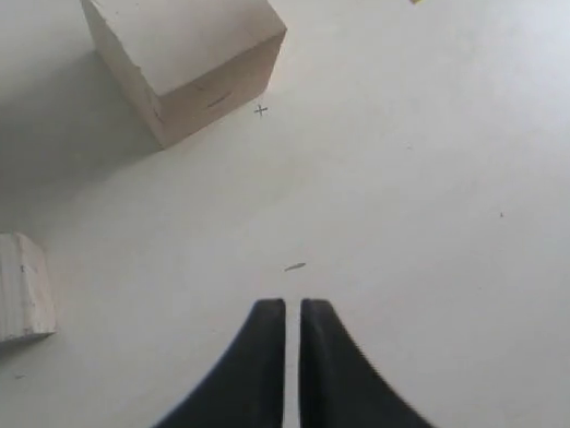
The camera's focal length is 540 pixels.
Measured from the camera, the point at (247, 237) is 33.6 centimeters away.
Looking at the point at (38, 193) and the point at (329, 47), the camera sits closer to the point at (38, 193).
Looking through the camera, the point at (536, 100) is about 39.7 centimeters away.
From the lens, the point at (222, 193) is about 33.9 centimeters away.
Measured from the camera, the point at (135, 116) is 33.8 centimeters away.
The z-distance from the camera to the point at (451, 399) is 33.8 centimeters.
